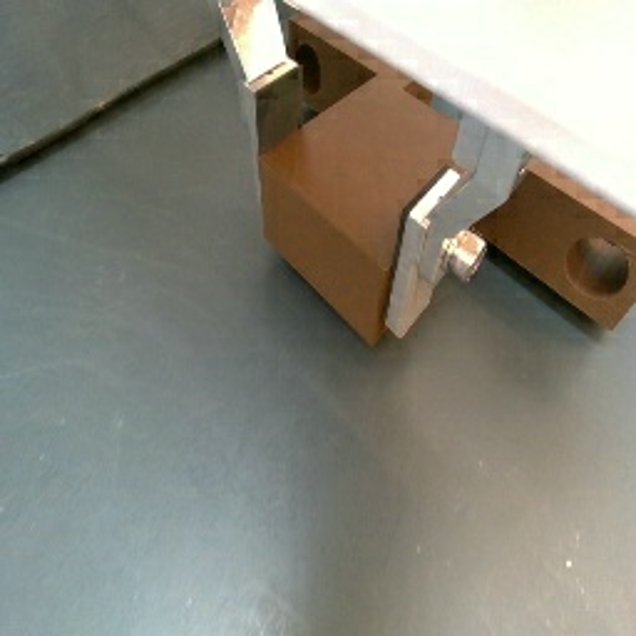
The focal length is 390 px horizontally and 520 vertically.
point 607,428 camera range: 13.6 centimeters.
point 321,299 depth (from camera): 16.0 centimeters.
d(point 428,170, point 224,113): 12.5 centimeters.
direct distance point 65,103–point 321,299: 15.9 centimeters.
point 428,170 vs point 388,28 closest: Point 388,28.
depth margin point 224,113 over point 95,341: 7.7 centimeters.
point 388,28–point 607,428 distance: 13.0 centimeters.
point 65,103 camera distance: 20.1 centimeters.
